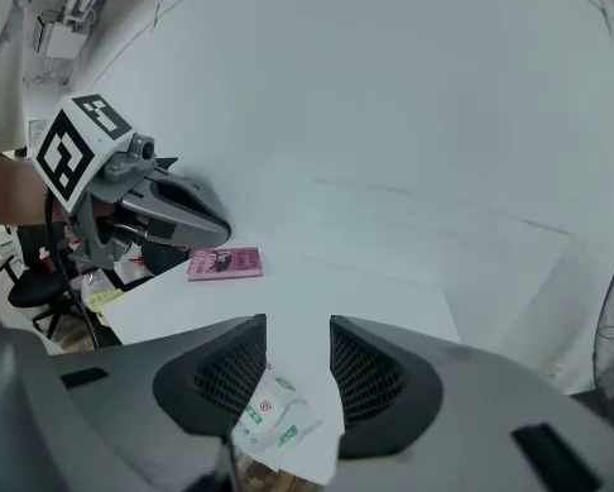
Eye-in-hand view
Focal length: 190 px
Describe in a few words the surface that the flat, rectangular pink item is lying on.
a plain white tabletop
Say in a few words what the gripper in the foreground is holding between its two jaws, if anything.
nothing, the jaws are open
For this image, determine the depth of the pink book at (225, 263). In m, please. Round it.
0.65
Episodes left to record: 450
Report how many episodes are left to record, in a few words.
450 episodes
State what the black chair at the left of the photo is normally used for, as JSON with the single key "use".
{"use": "sitting on"}
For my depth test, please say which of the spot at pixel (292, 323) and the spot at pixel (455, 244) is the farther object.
spot at pixel (455, 244)
